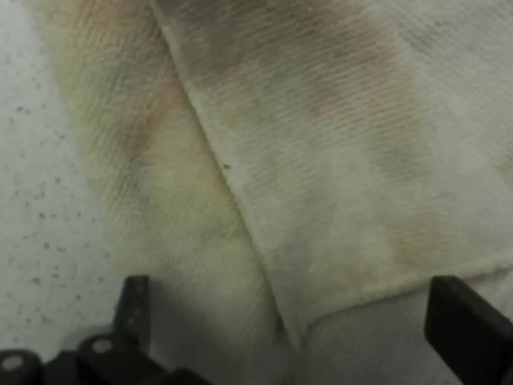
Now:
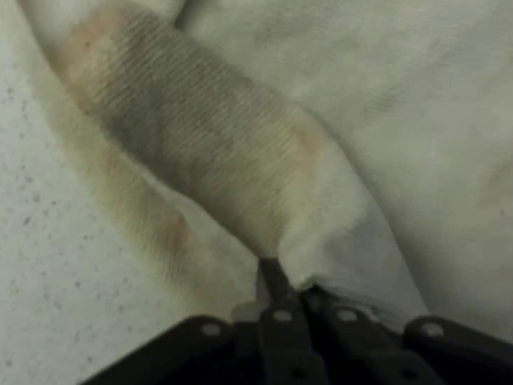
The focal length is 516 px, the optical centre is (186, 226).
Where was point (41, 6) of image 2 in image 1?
out of view
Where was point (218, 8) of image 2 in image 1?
out of view
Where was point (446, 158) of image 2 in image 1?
[469, 120]
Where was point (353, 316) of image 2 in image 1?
on the gripper
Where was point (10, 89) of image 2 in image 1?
out of view
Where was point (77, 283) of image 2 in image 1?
out of view
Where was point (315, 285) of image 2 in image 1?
on the gripper
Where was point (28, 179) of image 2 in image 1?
out of view
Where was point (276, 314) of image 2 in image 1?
on the gripper
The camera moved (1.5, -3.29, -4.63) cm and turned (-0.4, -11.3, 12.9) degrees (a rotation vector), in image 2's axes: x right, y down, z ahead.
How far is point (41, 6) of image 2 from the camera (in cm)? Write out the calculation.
In image 1: out of view, so can't triangulate
Estimated depth ≈ 17.7 cm
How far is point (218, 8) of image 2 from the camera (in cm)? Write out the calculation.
In image 1: out of view, so can't triangulate
Estimated depth ≈ 18.2 cm
